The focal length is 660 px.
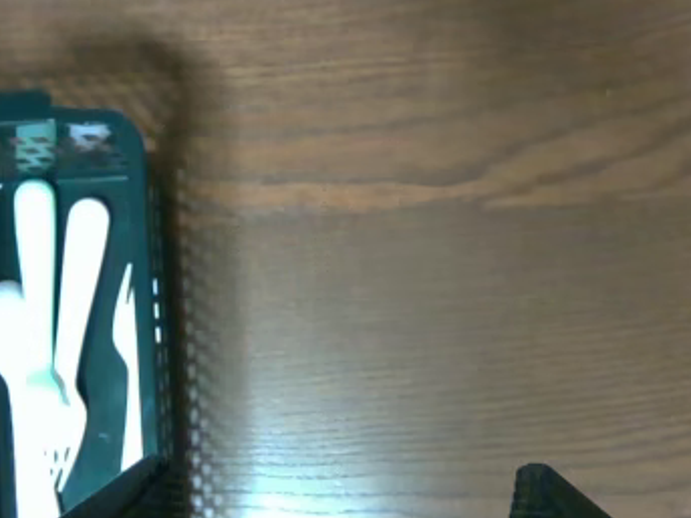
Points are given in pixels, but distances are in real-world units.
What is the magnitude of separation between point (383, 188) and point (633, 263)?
0.483 ft

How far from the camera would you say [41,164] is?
342mm

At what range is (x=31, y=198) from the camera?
35.8 centimetres

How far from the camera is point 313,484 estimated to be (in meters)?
0.37

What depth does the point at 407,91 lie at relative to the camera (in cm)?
37.4

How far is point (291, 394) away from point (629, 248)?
208mm

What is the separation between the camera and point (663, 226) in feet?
1.21

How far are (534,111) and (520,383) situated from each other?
154 millimetres

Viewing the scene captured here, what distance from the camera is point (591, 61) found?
14.71 inches

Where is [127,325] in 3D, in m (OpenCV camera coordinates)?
(-0.119, 0.037, 0.358)

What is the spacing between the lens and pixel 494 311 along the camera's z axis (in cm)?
36.9

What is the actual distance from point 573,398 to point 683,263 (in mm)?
99

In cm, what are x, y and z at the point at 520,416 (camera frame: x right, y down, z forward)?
(9.9, 8.9, 36.6)

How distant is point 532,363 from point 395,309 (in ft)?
0.27

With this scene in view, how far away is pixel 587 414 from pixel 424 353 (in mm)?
98

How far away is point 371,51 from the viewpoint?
1.230 ft

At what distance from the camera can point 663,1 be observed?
37.5cm

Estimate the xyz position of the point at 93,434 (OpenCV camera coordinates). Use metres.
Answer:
(-0.140, 0.097, 0.360)
